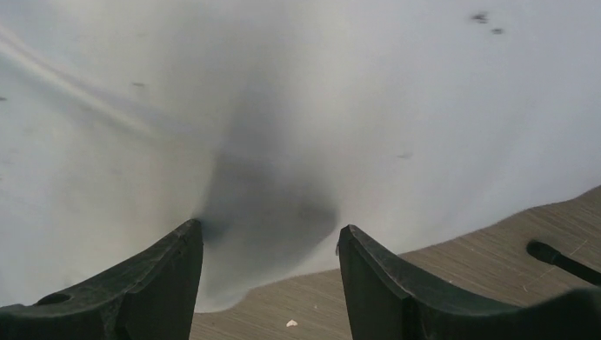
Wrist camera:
Checking: how far is point <275, 307> from my camera right now? Use m.
0.342 meters
Quick one: depth of point <202, 320>? Use m.
0.324 meters
how far is it point <275, 307> to point <156, 295>
Use m.
0.272 meters
Which object, point <253, 290> or point <156, 295>, has more distance to the camera?
point <253, 290>
how far away is point <170, 333> from the camera in this shot
Use m.
0.100 meters
